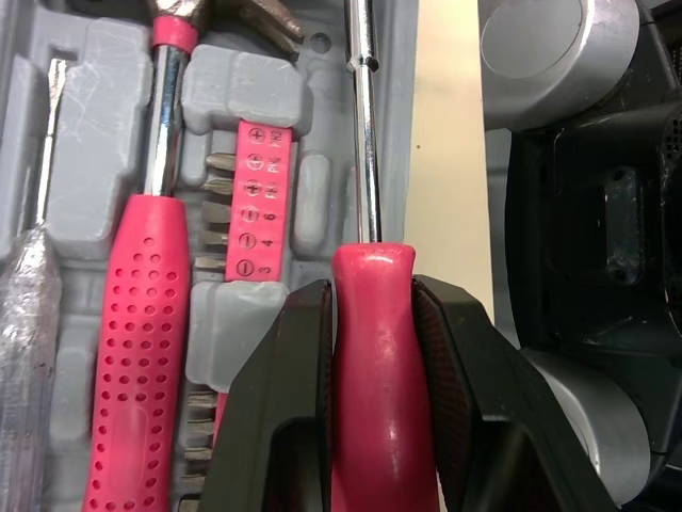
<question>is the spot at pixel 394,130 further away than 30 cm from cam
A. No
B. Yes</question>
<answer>A.</answer>
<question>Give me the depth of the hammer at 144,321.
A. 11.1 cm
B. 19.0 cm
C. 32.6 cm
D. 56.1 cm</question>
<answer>A.</answer>
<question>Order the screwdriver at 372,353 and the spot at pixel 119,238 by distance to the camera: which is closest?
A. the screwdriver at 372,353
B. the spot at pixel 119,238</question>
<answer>A.</answer>
